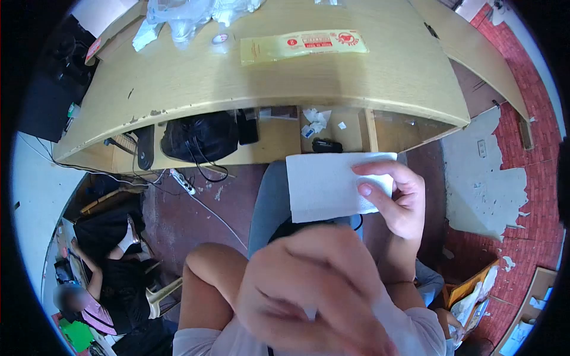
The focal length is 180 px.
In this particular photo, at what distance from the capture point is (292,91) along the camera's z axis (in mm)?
223

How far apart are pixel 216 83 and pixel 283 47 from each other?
110mm

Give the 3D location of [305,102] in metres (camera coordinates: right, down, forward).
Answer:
(0.017, -0.111, 0.234)

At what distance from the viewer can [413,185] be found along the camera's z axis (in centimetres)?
17.4

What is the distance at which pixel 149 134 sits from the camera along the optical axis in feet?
2.203

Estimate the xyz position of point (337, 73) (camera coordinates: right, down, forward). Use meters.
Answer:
(0.063, -0.152, 0.217)

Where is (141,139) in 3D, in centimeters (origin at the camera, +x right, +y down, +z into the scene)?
(-76.1, -21.5, 66.0)

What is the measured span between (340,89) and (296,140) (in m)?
0.478

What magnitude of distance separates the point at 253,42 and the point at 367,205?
0.283 m

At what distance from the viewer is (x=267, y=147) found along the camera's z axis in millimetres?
703

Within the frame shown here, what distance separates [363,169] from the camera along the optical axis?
180mm

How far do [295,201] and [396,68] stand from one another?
26.4cm

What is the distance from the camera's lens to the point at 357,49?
215 mm

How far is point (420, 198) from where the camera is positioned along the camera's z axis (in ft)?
0.579

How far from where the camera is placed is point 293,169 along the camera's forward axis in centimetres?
19.7

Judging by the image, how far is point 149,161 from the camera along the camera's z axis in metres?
0.678
